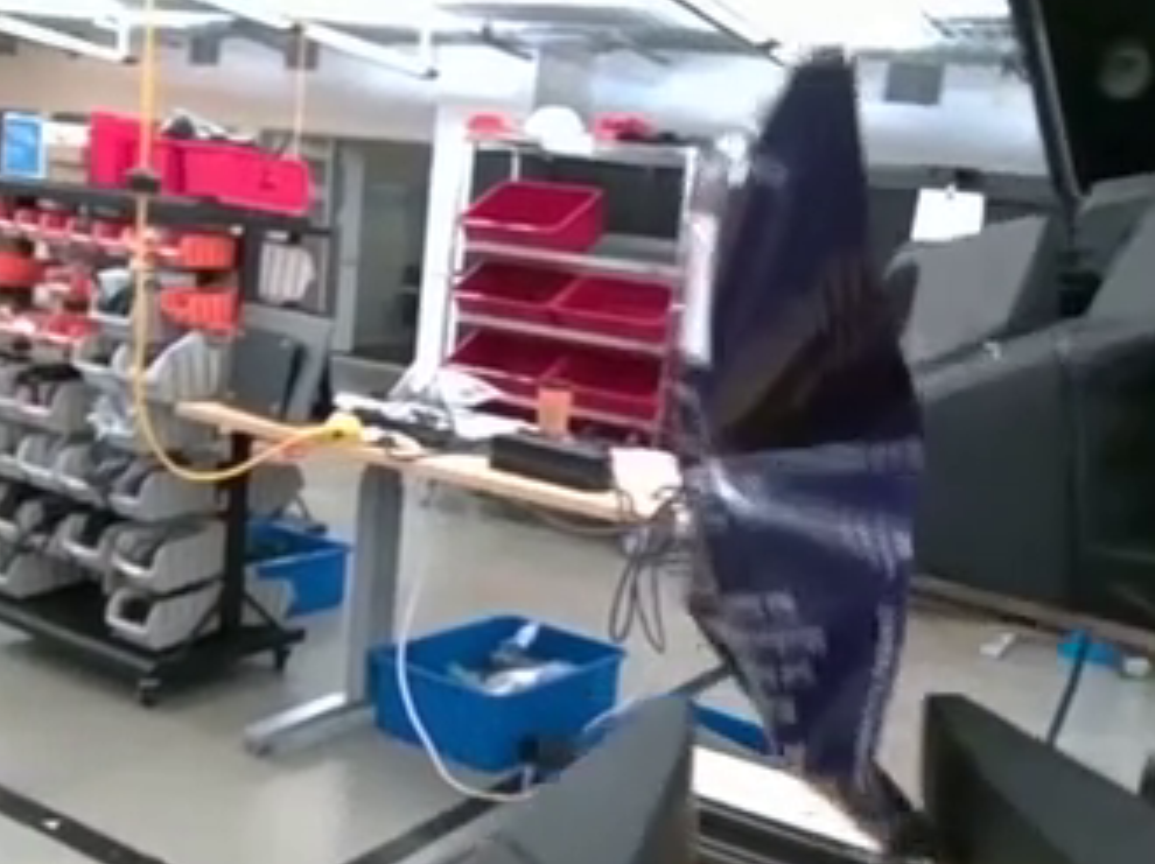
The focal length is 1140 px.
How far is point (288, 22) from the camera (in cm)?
508.4
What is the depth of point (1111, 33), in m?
0.17
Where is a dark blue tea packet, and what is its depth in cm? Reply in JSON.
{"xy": [796, 404], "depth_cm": 9.3}
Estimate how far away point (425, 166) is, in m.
5.26
